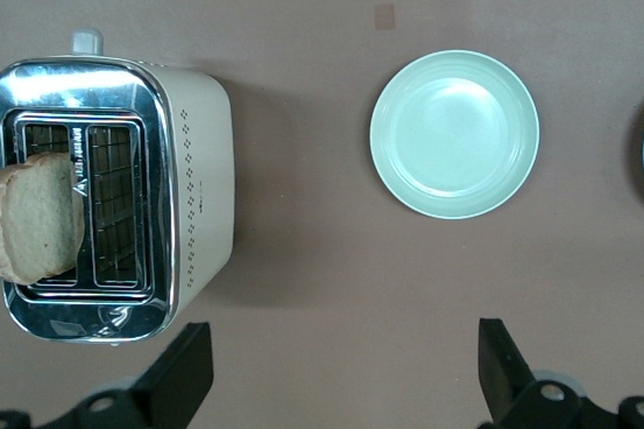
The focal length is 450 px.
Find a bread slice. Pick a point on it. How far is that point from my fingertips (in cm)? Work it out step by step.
Where the fingertips would meet: pixel (348, 330), depth ≈ 16.4 cm
Bread slice: pixel (42, 225), depth ≈ 36.5 cm
Forward = object depth - fingertip depth = 36.5 - 16.4 = 20.1 cm
Right of the fingertips ≈ -26.3 cm
Down from the fingertips ≈ -0.9 cm
Total distance = √(forward² + right² + down²) = √(20.1² + (-26.3)² + (-0.9)²) = 33.1 cm
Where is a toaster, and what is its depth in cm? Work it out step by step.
Location: (143, 128)
Edges: (117, 58), (117, 343)
Size in pixels = 343 - 58 = 285 px
Physical size ≈ 24.9 cm
Distance from the camera = focal length · physical size / size in pixels = 450 · 24.9 / 285 = 39.3 cm
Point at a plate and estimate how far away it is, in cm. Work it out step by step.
Location: (454, 125)
Edges: (370, 134), (538, 134)
Size in pixels = 538 - 370 = 168 px
Physical size ≈ 19.9 cm
Distance from the camera = focal length · physical size / size in pixels = 450 · 19.9 / 168 = 53.3 cm
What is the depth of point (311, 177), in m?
0.560
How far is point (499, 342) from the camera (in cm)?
13.0
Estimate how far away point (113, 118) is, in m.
0.368
